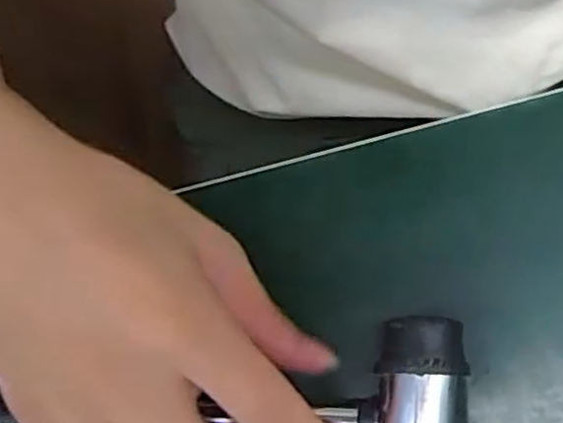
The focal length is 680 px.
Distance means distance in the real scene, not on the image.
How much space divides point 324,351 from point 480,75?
0.245 meters

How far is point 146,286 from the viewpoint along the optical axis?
0.228 metres

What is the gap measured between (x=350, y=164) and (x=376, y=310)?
0.063m

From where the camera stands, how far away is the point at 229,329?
227 millimetres

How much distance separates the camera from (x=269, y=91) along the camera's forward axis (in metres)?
0.476

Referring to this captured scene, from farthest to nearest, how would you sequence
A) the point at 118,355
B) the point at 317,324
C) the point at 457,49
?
1. the point at 457,49
2. the point at 317,324
3. the point at 118,355

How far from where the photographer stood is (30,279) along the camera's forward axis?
235 millimetres

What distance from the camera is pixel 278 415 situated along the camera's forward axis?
228 millimetres

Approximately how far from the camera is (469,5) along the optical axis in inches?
16.21

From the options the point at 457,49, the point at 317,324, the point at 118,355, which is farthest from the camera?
the point at 457,49

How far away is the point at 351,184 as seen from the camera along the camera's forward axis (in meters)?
0.295

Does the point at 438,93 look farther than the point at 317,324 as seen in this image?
Yes

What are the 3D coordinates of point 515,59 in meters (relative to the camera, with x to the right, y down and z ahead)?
(0.151, -0.100, 0.430)

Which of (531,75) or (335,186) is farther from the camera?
(531,75)

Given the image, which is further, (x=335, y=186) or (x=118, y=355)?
(x=335, y=186)

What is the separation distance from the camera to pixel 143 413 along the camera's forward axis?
0.728ft

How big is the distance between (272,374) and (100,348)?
0.166ft

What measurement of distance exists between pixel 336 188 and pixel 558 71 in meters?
0.226

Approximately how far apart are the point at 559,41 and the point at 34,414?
36.4cm

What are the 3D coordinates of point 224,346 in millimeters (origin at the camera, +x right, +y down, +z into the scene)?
(-16, 43, 225)

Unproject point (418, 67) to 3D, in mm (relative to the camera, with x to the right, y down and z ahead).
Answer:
(85, -88, 421)

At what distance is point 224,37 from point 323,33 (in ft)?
0.341

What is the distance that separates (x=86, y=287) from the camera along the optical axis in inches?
9.01
